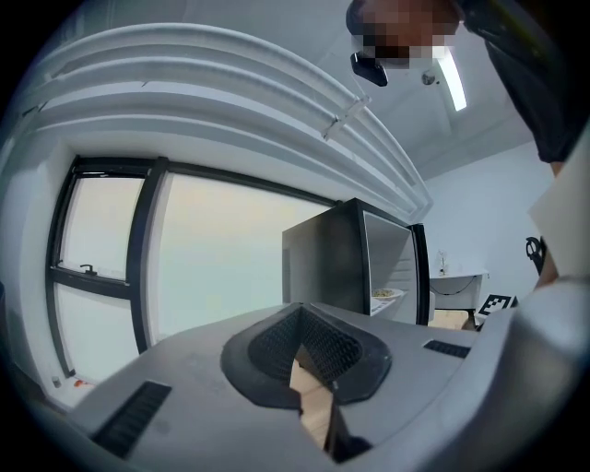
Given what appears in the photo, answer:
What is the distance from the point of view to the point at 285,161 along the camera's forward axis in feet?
2.985

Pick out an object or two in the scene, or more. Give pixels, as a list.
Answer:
- window (212, 258)

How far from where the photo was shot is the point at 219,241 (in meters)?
0.873

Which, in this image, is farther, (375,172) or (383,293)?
(375,172)

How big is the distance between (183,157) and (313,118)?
0.912 meters

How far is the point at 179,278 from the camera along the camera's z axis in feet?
2.276

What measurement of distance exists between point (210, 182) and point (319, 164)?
88.5 cm

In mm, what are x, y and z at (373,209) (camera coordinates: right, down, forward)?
(177, -61, 296)

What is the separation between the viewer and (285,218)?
117.6cm

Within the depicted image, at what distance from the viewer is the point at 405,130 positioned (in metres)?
1.548

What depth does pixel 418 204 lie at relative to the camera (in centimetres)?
206.9

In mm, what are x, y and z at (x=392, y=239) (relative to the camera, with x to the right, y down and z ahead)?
(396, 14, 515)

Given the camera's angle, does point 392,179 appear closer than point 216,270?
No

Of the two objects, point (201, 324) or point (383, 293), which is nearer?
point (383, 293)

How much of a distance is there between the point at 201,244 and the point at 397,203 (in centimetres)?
258.2

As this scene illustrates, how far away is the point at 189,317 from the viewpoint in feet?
2.197

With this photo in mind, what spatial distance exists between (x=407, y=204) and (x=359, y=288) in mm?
2593

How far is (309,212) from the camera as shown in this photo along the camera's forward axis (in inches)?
52.47
